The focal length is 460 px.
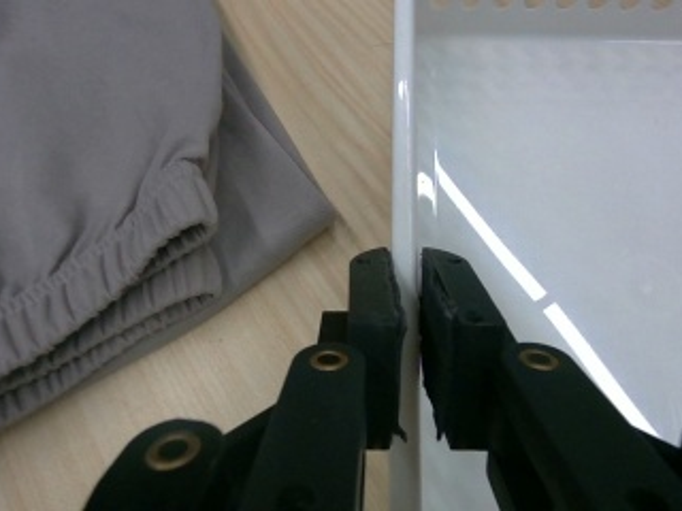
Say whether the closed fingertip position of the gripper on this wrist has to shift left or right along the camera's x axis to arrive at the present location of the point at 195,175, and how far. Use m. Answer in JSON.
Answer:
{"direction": "left", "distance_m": 0.064}

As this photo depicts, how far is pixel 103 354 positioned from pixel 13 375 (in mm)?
29

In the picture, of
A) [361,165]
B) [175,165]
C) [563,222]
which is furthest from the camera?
[361,165]

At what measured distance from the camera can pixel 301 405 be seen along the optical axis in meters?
0.06

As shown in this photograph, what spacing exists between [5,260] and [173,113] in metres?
0.09

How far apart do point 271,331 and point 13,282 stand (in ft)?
0.33

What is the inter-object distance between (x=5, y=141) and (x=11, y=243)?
55 millimetres

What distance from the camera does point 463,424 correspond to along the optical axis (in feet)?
0.25

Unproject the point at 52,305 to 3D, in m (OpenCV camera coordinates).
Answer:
(-0.100, 0.017, 0.165)

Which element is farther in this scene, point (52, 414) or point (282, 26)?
point (282, 26)

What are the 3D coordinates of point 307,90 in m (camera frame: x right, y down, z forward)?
(-0.016, -0.081, 0.228)

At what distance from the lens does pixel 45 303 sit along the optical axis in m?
0.17

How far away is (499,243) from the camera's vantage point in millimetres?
187

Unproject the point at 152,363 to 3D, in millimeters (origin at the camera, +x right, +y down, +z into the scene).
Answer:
(-72, 42, 182)

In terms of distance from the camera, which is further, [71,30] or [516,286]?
[71,30]

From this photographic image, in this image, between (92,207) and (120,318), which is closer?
(120,318)

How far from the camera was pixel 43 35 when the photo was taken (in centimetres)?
24.0

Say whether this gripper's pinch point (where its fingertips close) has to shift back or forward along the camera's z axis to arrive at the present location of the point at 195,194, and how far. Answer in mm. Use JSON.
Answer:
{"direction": "forward", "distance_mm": 45}

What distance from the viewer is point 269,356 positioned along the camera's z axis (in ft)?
0.59

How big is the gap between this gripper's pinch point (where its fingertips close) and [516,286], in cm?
8.8

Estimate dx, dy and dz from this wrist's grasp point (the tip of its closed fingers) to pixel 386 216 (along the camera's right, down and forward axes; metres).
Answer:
(0.006, -0.023, 0.088)

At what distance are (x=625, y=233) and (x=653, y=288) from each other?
0.03 metres

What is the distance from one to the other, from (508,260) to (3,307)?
18.7 cm

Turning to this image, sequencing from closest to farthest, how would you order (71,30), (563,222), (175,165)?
(175,165) < (563,222) < (71,30)

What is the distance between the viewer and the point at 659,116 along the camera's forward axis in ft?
0.66

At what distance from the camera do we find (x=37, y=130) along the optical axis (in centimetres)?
21.5

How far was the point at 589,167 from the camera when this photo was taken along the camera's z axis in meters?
0.20
